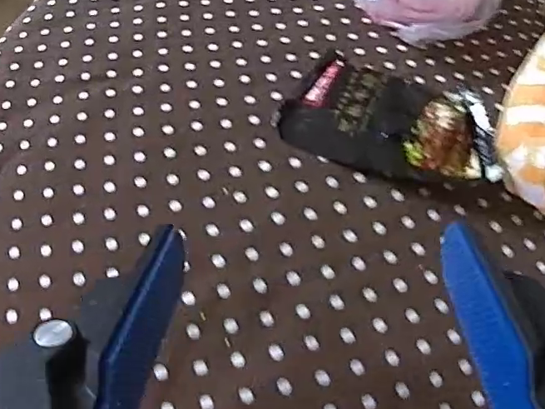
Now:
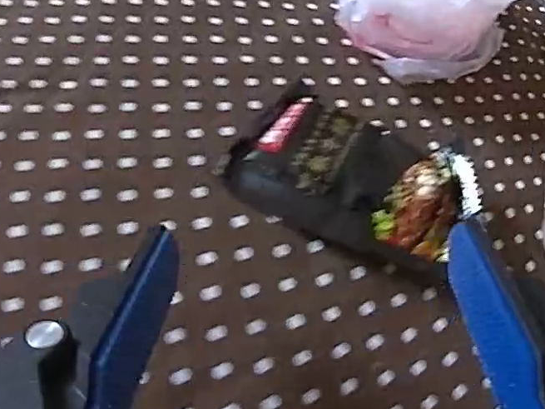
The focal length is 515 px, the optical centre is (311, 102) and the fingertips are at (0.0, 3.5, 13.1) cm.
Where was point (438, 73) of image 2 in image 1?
[446, 35]
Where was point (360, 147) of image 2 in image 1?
[387, 97]
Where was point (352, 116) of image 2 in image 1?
[378, 72]
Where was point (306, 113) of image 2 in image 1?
[339, 74]
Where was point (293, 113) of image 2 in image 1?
[328, 75]
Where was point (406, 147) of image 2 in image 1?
[425, 94]
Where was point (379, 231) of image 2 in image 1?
[411, 158]
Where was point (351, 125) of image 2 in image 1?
[378, 79]
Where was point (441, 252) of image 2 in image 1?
[465, 170]
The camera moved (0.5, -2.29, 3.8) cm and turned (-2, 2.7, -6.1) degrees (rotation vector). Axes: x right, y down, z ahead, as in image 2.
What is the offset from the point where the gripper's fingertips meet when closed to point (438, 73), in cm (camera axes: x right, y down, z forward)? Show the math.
In image 1: (446, 35)
Lens distortion: small
Without the rotation = (446, 35) rotated by (2, -2.7, 6.1) degrees = (428, 31)
Shift in y = 31 - 73 = -42 px
Pixels from centre = 31 - 102 = -71 px
Depth = (focal length × move down - pixels from centre × move ahead) / shift = (515 × (-2.29) - (-71) × 3.8) / (-42) = (-1179.35 - (-269.8)) / (-42) = -909.55 / (-42) = 21.7 cm
Right of the camera ≈ 5.5 cm
Down from the camera ≈ -1.2 cm
Offset = (right, down, depth) - fingertips = (5.5, -1.2, 21.7) - (0.0, 3.5, 13.1) = (5.5, -4.7, 8.6) cm
If I closed now, would that point be between the fingertips? no
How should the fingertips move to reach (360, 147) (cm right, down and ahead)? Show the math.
In image 1: (387, 97)
Lens distortion: small
Without the rotation = (387, 97) rotated by (2, -2.7, 6.1) degrees = (363, 86)
Shift in y = 86 - 147 = -61 px
Pixels from centre = 86 - 102 = -16 px
Depth = (focal length × move down - pixels from centre × move ahead) / shift = (515 × (-2.29) - (-16) × 3.8) / (-61) = (-1179.35 - (-60.8)) / (-61) = -1118.55 / (-61) = 18.3 cm
Right of the camera = (x - centre x) × depth / focal length = (360 - 311) × 18.3 / 515 = 1.7 cm
Down from the camera = (y - centre y) × depth / focal length = (147 - 102) × 18.3 / 515 = 1.6 cm
Offset = (right, down, depth) - fingertips = (1.7, 1.6, 18.3) - (0.0, 3.5, 13.1) = (1.7, -1.9, 5.2) cm
If I closed now, would that point be between the fingertips? no
